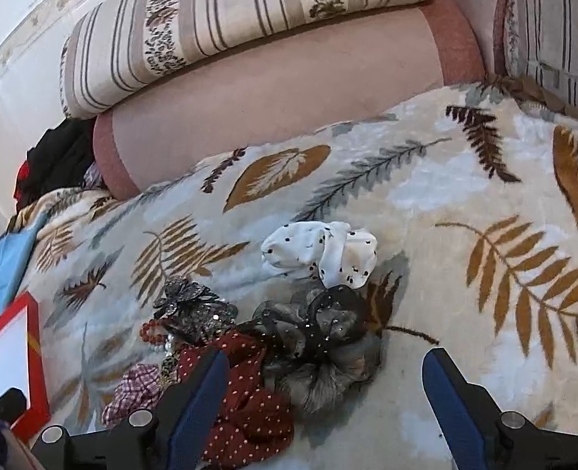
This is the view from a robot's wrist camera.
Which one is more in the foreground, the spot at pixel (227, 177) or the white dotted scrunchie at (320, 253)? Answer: It's the white dotted scrunchie at (320, 253).
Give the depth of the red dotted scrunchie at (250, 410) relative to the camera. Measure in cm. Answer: I'd say 16.9 centimeters.
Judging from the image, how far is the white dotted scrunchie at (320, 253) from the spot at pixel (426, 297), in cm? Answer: That's roughly 8.7 centimeters.
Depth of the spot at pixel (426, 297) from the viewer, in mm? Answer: 232 millimeters from the camera.
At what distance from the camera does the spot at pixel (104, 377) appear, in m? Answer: Somewhere near 0.278 meters.
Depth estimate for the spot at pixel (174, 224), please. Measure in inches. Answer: Estimated at 17.4 inches.
